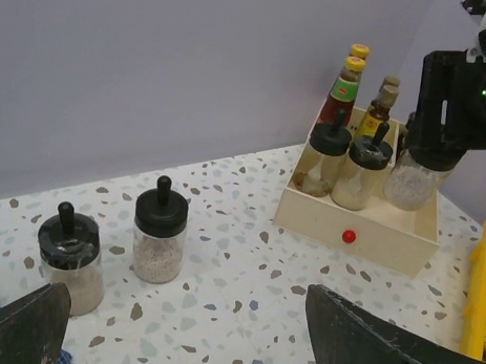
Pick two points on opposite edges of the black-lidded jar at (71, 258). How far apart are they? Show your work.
Physical size ~ 5.7 cm
Opposite edges: (42, 261), (99, 256)
Size in the image = sqrt((99 - 42)**2 + (261 - 256)**2) = 57 px
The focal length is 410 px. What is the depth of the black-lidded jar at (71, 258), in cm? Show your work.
Distance = focal length * physical size / size in the image = 410 * 5.7 / 57 = 41.0 cm
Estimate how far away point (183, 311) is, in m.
0.505
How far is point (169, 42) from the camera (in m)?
0.581
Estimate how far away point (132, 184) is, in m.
0.663
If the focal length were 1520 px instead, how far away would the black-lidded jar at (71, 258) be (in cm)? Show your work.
Distance = focal length * physical size / size in the image = 1520 * 5.7 / 57 = 152.0 cm
